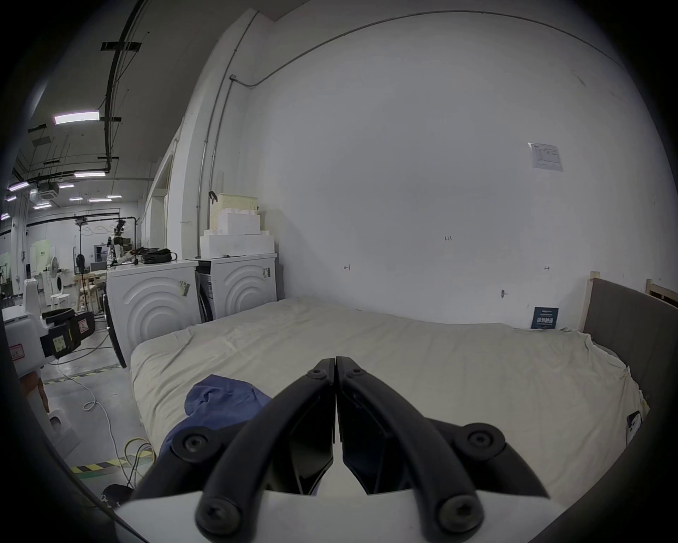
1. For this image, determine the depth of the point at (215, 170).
174 cm
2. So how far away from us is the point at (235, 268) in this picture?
124 cm
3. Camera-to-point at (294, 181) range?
153 cm
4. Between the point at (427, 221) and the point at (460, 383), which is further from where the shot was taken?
the point at (427, 221)
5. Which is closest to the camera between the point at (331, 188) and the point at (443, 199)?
the point at (443, 199)
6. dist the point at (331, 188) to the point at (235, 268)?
87 cm
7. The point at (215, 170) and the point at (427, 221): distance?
214 cm
